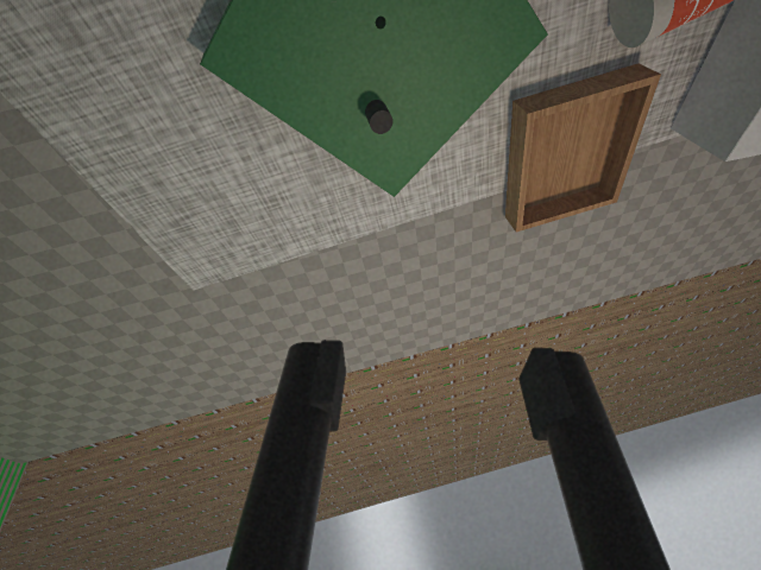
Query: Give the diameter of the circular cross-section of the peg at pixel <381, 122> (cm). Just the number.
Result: 1.9
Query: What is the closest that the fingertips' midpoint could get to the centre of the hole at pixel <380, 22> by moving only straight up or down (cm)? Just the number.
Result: 4.4
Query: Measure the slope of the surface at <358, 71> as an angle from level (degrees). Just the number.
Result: 0
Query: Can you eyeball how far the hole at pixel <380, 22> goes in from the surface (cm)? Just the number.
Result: 1.2
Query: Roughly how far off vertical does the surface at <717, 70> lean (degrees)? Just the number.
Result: 0
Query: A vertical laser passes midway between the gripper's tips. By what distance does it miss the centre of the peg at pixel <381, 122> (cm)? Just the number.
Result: 6.3
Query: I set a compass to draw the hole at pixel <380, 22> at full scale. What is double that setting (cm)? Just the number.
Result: 0.8
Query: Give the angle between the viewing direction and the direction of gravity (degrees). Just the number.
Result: 48
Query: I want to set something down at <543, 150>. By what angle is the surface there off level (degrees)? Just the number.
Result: 0
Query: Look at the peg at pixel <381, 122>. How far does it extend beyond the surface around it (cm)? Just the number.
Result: 2.2
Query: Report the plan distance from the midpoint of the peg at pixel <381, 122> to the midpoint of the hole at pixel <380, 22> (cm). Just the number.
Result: 6.3
